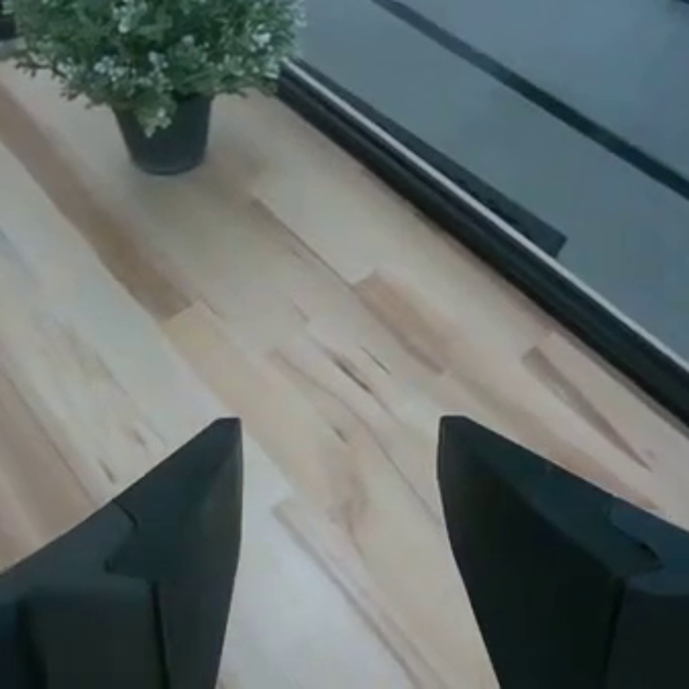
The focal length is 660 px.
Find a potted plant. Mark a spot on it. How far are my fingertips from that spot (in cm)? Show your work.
Where the fingertips would meet: pixel (341, 436), depth ~ 10.9 cm
Potted plant: pixel (151, 31), depth ~ 39.3 cm
Forward = object depth - fingertip depth = 39.3 - 10.9 = 28.4 cm
Right of the fingertips ~ -8.5 cm
Down from the fingertips ~ -19.3 cm
Total distance = sqrt(forward**2 + right**2 + down**2) = sqrt(28.4**2 + (-8.5)**2 + (-19.3)**2) = 35.4 cm
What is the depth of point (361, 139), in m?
0.558
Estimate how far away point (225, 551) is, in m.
0.088
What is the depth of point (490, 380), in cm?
44.2
